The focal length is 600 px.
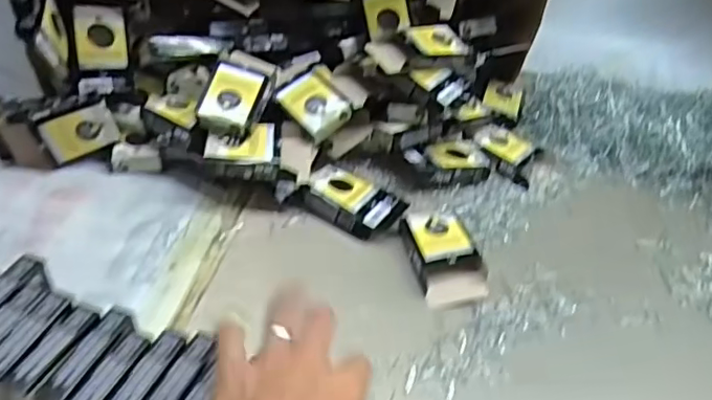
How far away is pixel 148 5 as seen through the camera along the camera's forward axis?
2.042 feet

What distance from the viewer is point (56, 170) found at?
0.613 metres

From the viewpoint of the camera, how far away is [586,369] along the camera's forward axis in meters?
0.482

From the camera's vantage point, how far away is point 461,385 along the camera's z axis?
459 mm

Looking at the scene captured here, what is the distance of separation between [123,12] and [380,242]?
1.190ft

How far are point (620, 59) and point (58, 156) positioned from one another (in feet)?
2.521

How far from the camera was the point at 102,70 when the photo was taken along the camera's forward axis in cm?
61.7

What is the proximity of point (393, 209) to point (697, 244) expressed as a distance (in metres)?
0.312

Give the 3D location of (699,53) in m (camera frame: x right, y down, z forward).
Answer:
(0.500, -0.212, 0.876)

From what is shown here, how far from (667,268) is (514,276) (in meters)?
0.156

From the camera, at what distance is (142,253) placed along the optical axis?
0.540 meters

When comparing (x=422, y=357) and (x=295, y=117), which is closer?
(x=422, y=357)

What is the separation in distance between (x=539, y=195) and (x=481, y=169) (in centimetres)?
7.2

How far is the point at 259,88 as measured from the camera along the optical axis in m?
0.591

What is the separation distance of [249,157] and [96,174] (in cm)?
17.5

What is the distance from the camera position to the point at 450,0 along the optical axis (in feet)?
2.278

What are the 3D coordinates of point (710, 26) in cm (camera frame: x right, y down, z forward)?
(50.5, -24.7, 85.9)

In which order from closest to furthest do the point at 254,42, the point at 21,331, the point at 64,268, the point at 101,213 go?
the point at 21,331, the point at 64,268, the point at 101,213, the point at 254,42

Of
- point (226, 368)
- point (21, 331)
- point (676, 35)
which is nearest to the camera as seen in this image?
point (226, 368)

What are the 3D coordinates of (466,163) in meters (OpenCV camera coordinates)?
(0.117, -0.038, 0.637)

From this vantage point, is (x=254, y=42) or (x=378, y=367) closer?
(x=378, y=367)

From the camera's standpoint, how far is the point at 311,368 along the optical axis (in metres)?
0.294
